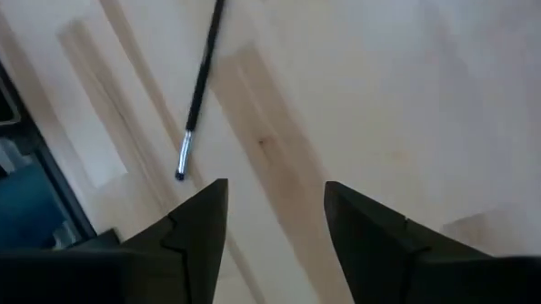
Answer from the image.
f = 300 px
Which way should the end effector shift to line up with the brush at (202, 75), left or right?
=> Left
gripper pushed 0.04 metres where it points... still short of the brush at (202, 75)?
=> Yes
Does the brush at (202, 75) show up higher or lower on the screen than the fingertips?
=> Higher
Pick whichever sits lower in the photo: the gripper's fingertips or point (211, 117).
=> The gripper's fingertips
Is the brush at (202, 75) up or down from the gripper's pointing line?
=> Up
